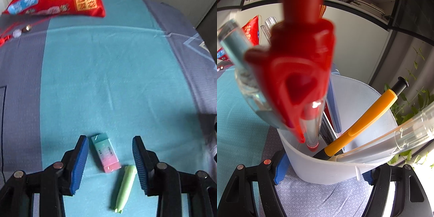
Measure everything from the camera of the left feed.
I need the width of the pastel green-and-pink eraser seen at [105, 153]. Measure in cm.
2.0 cm
